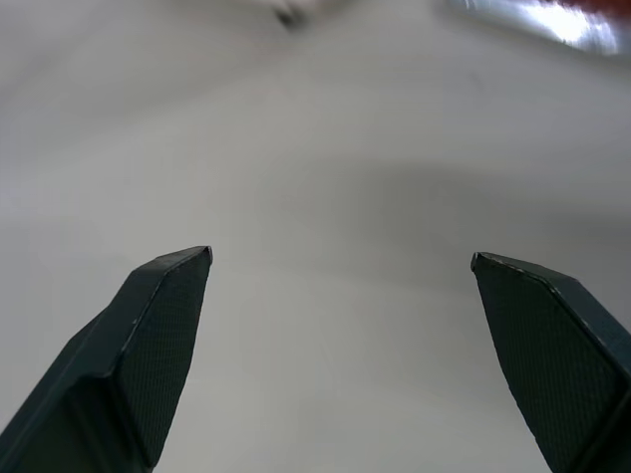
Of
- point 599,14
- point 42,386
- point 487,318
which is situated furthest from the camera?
point 599,14

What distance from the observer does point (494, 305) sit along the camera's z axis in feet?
0.29

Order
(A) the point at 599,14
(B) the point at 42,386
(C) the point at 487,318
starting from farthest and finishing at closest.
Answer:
(A) the point at 599,14 > (C) the point at 487,318 > (B) the point at 42,386

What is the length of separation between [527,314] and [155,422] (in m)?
0.07

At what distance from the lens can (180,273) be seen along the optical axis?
0.08m

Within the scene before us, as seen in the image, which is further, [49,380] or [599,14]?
[599,14]

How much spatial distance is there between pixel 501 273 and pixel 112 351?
0.08m

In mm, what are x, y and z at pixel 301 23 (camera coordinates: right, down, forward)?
(-9, -132, 242)

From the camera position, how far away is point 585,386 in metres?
0.06

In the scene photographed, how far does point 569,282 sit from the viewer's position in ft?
0.24

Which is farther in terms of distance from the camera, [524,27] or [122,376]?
[524,27]

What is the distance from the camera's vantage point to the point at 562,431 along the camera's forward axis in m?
0.07

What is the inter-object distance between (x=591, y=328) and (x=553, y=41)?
0.622 feet

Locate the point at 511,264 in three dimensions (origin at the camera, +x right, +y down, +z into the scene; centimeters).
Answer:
(4.3, 0.6, 8.5)

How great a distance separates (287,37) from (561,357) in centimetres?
23.1

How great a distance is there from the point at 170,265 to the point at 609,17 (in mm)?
240

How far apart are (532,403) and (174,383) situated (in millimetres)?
69

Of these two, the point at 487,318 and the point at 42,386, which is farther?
the point at 487,318

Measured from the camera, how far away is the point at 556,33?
0.647 feet

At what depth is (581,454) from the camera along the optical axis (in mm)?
62

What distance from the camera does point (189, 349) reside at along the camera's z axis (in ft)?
0.28

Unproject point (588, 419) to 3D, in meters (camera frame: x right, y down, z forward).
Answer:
(0.043, 0.029, 0.061)

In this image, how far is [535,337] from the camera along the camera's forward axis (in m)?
0.07
